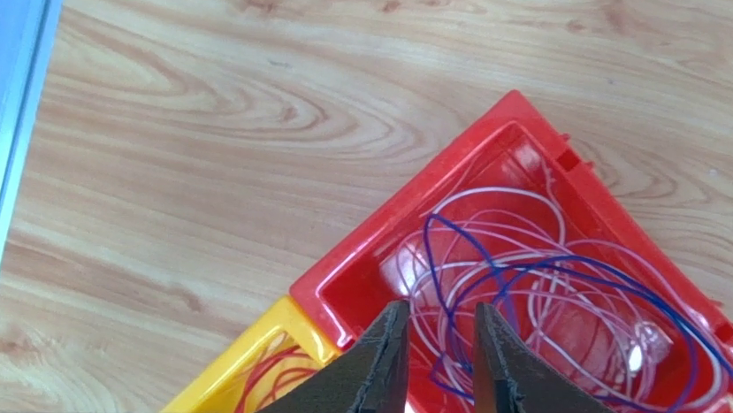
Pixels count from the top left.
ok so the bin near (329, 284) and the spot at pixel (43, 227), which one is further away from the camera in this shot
The spot at pixel (43, 227)
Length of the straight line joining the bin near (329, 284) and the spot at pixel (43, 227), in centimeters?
20.1 cm
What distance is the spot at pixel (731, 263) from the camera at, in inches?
10.6 in
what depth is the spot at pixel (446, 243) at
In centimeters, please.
28.8 cm
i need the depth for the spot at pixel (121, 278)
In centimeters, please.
33.4 cm
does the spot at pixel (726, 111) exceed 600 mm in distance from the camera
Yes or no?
No
